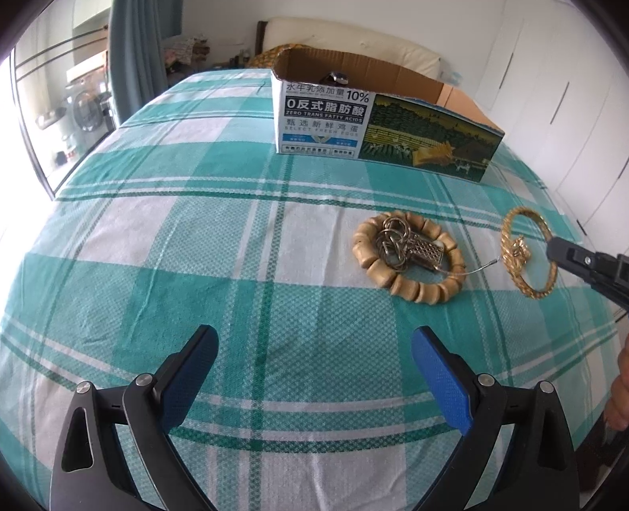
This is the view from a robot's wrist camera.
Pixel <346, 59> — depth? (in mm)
approx. 298 mm

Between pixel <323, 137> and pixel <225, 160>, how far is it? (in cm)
approx. 10.0 cm

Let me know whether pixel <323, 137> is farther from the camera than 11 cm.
yes

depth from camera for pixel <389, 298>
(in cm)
approx. 15.2 cm

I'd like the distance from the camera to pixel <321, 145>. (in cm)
approx. 23.4 cm

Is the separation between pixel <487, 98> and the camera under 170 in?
yes

